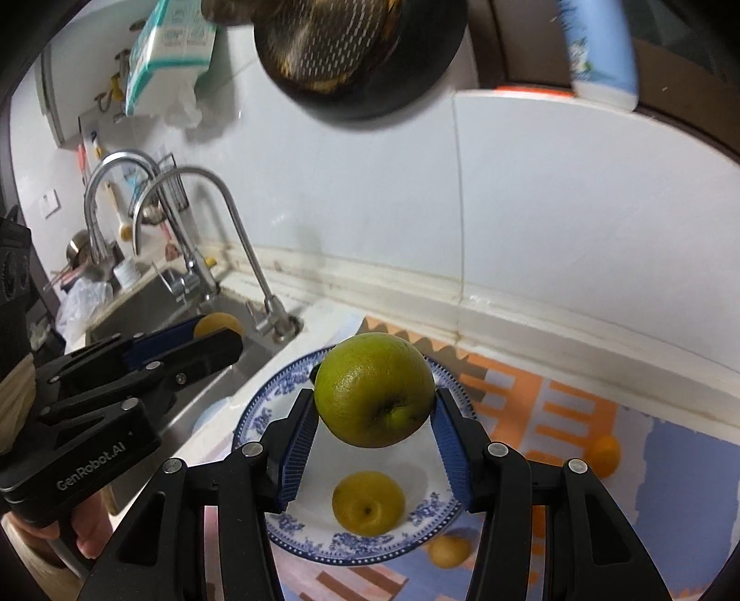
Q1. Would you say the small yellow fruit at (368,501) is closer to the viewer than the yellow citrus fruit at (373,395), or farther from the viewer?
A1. farther

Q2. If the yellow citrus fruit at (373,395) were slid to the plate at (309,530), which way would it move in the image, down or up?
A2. down

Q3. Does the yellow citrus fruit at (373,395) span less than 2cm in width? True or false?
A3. False

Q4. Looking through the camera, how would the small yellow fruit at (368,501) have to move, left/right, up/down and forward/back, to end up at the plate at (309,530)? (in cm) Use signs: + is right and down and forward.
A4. -4.4, 4.5, 1.5

